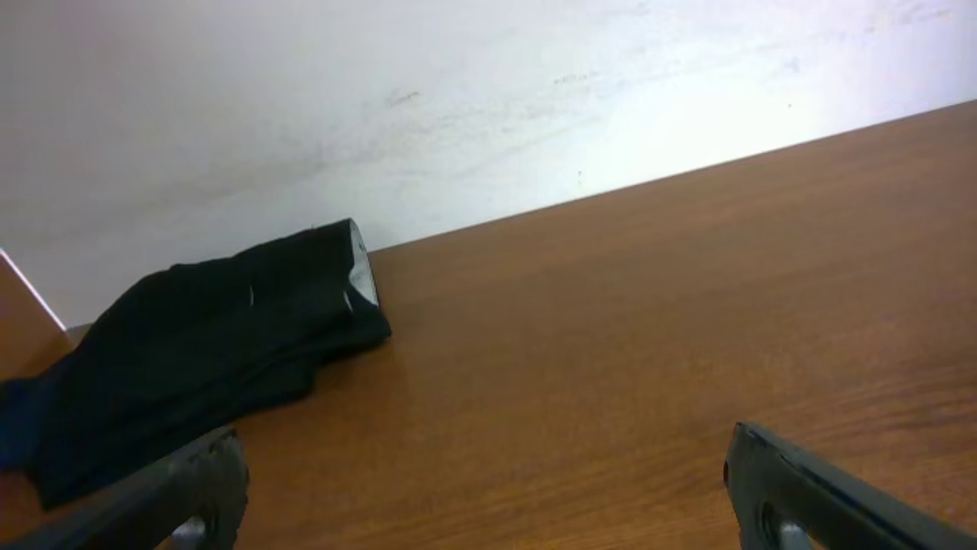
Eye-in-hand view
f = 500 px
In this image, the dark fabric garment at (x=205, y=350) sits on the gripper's left.
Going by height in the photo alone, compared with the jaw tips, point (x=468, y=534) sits lower.
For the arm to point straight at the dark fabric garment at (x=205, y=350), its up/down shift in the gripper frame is 0.186 meters down.
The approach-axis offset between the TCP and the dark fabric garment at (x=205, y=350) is 0.301 meters.
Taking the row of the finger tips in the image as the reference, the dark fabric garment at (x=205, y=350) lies above it.
